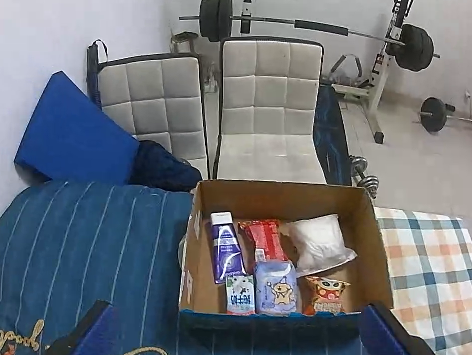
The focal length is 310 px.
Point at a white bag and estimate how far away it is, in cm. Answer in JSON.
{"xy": [319, 239], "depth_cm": 55.2}
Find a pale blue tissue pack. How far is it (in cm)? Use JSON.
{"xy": [276, 287], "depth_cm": 51.3}
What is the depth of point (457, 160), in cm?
189.1
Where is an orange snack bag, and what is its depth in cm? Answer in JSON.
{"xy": [328, 294], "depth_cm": 50.7}
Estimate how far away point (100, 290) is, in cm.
52.3
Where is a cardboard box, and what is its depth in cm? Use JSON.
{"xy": [377, 245], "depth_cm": 50.1}
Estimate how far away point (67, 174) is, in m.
0.73
